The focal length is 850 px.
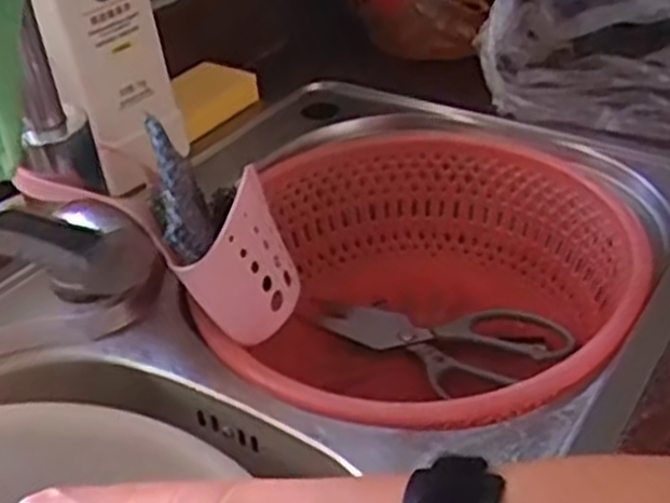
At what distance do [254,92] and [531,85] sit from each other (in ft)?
0.795

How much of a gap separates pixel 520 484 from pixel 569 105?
17.81 inches

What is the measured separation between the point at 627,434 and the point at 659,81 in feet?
1.247

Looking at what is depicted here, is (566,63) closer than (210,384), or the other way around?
(210,384)

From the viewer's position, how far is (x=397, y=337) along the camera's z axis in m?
0.652

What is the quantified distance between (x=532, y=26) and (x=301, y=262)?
292mm

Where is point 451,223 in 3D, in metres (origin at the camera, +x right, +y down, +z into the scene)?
(0.100, -0.024, 0.731)

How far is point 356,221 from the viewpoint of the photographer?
732 millimetres

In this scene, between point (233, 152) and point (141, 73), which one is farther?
point (233, 152)

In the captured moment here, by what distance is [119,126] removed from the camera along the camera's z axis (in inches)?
24.00

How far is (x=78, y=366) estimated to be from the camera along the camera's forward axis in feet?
1.743

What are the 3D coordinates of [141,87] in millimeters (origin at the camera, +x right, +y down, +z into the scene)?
(-138, -117, 616)

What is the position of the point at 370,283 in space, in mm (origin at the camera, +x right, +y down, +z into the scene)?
(31, 28, 739)

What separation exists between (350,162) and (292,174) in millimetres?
50

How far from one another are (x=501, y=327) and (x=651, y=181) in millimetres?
155

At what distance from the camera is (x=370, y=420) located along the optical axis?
46.0 cm

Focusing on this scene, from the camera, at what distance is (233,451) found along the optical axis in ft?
1.646

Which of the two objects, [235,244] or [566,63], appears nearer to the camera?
[235,244]

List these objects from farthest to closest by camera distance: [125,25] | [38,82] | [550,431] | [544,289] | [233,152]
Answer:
[233,152] > [544,289] > [125,25] > [38,82] > [550,431]

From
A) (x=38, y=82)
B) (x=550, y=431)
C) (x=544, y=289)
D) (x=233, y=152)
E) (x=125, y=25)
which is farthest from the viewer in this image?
(x=233, y=152)

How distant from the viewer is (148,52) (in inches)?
24.15

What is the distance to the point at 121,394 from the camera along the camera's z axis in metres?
0.532

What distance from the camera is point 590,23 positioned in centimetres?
77.2
